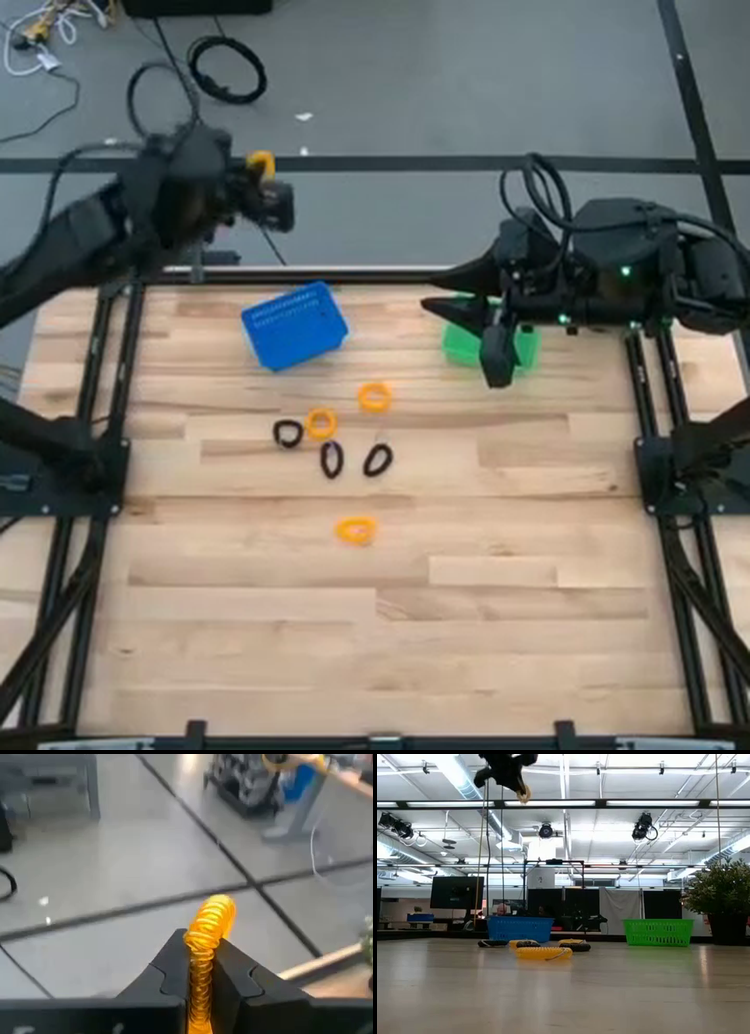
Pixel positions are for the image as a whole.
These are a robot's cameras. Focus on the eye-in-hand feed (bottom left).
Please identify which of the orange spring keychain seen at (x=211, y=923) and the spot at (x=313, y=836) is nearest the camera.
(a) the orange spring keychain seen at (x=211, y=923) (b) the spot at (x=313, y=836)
a
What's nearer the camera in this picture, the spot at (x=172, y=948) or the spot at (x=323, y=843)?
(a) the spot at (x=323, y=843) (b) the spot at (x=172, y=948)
b
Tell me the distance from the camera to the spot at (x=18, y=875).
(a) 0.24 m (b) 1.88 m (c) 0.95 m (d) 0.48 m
b
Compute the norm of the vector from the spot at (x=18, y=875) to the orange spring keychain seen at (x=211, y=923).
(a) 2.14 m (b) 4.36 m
a
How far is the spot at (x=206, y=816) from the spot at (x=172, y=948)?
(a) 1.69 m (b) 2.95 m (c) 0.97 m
b
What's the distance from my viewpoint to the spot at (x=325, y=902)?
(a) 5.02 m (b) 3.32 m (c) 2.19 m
c
